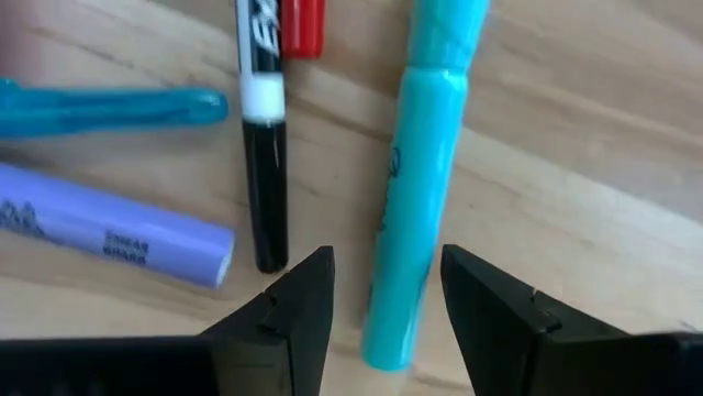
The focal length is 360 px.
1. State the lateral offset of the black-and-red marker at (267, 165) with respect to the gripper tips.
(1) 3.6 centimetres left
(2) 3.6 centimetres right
1
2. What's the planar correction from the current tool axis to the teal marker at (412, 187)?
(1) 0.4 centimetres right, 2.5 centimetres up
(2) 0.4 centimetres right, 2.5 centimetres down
1
